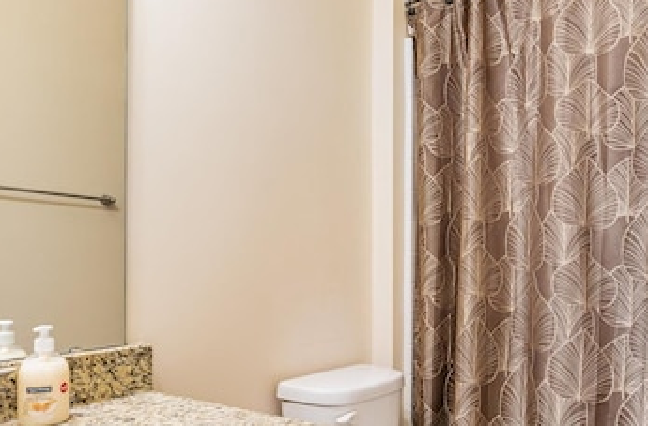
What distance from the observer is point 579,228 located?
5.10 ft

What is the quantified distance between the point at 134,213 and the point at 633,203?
51.6 inches

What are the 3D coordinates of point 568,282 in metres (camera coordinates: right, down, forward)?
(0.73, 0.21, 1.55)

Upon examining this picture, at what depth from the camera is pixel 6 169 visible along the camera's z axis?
1047 millimetres

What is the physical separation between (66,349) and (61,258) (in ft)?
0.58

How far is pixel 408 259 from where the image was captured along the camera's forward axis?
1881 mm

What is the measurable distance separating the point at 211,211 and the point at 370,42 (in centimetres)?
97

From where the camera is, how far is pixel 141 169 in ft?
4.05

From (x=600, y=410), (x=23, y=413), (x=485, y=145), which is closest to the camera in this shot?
(x=23, y=413)

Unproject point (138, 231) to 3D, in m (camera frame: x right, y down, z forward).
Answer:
(-0.39, 0.05, 1.21)

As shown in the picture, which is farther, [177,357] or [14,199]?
[177,357]

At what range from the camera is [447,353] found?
180 centimetres

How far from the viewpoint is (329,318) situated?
1700 mm

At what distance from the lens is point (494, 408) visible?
1.67 m

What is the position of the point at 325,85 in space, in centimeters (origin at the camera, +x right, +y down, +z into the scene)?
(2, -40, 176)

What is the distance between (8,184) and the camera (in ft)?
3.43

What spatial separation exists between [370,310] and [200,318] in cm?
74

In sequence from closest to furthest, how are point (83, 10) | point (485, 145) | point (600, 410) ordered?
point (83, 10) < point (600, 410) < point (485, 145)

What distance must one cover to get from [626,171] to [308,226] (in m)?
0.93

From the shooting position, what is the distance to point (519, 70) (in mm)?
1733

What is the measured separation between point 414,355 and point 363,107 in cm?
88

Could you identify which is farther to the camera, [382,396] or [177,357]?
[382,396]

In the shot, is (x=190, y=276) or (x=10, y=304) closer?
(x=10, y=304)
